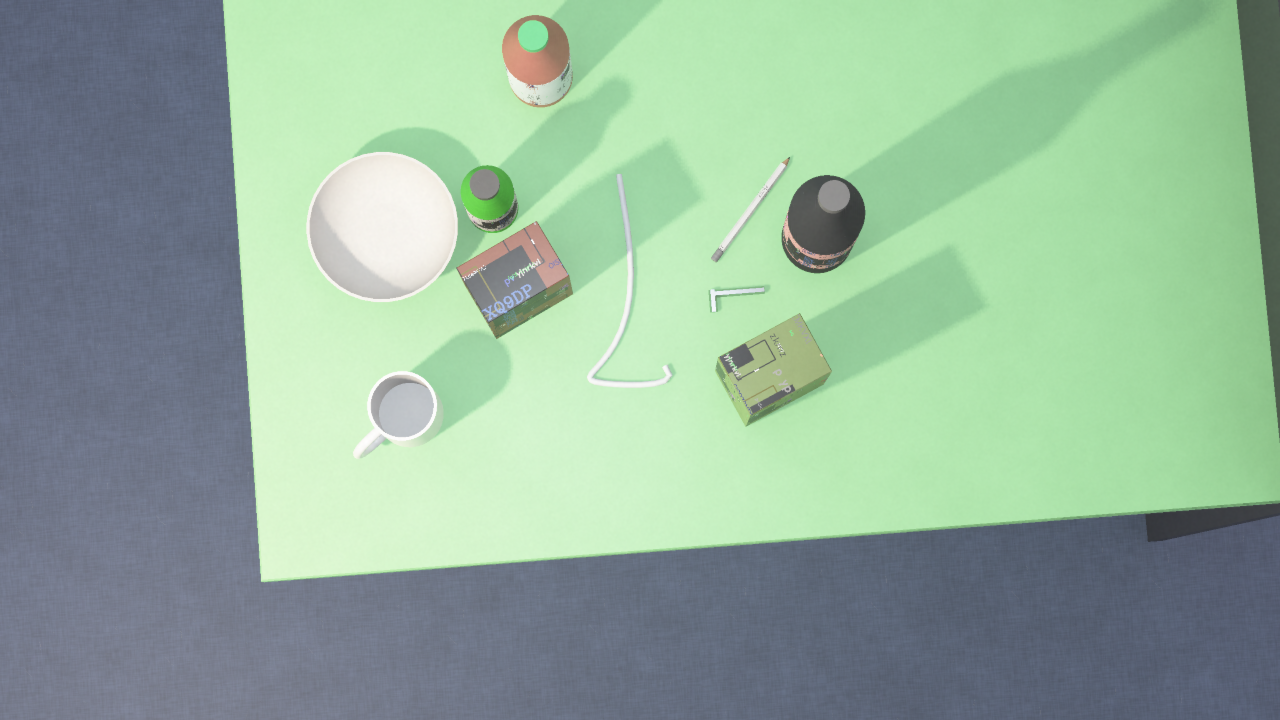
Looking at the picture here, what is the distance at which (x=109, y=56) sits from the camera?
4.161 metres

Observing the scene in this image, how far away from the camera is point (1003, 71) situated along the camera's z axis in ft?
10.655

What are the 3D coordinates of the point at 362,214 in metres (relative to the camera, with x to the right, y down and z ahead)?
(-0.294, -0.154, 3.231)

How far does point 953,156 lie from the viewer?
323.9cm

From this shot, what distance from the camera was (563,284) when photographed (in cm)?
310.6

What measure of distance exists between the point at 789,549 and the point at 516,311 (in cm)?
109.0

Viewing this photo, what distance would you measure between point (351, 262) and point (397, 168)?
0.363ft

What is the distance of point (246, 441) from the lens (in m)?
4.110

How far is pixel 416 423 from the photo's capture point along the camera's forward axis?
10.531ft

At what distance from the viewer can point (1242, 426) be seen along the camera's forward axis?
3.211 metres

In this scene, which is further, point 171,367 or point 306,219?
point 171,367

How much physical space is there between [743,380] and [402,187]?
17.33 inches

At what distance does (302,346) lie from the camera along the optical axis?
3222mm

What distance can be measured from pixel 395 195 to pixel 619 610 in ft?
3.353

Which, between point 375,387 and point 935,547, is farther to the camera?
point 935,547

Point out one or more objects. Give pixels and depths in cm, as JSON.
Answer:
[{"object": "pencil", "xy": [750, 210], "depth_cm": 322.7}]

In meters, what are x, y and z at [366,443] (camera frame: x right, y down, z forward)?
(-0.280, 0.085, 3.122)

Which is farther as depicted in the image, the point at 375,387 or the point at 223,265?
the point at 223,265
